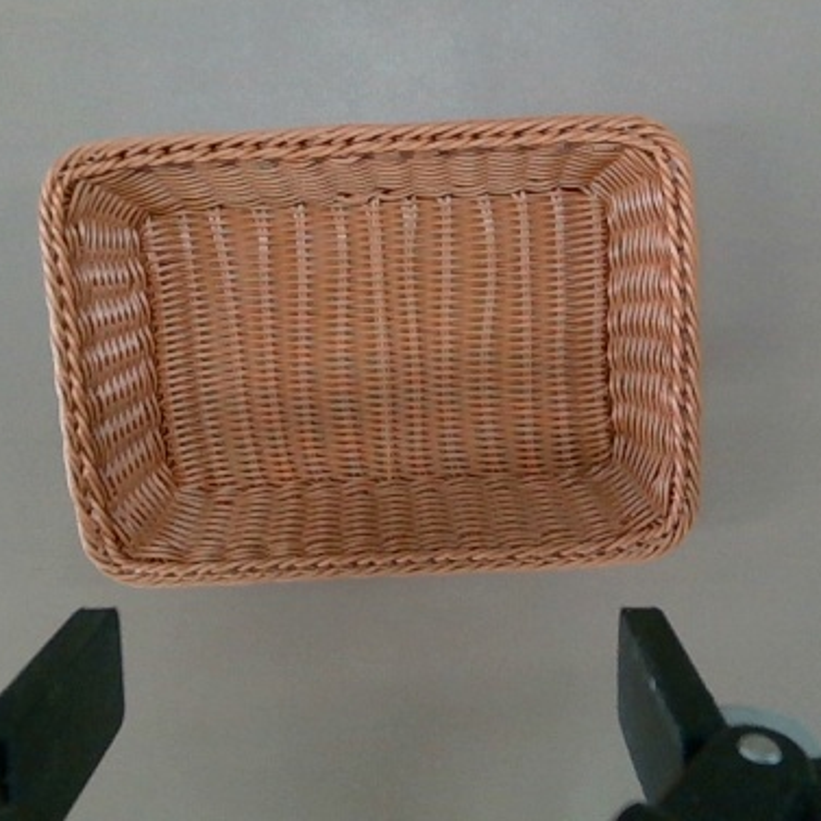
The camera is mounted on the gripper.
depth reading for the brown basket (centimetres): 50.7
